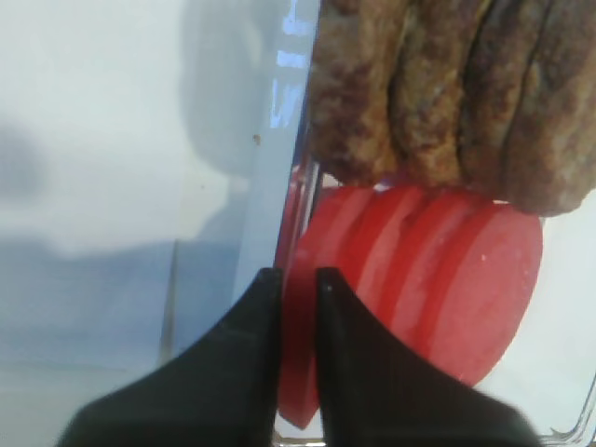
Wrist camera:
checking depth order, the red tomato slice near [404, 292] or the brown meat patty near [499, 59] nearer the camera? the brown meat patty
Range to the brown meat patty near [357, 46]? approximately 9.0 centimetres
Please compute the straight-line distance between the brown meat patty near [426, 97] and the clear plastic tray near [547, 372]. approximately 18.8 centimetres
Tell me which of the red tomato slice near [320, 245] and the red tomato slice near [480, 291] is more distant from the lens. the red tomato slice near [480, 291]
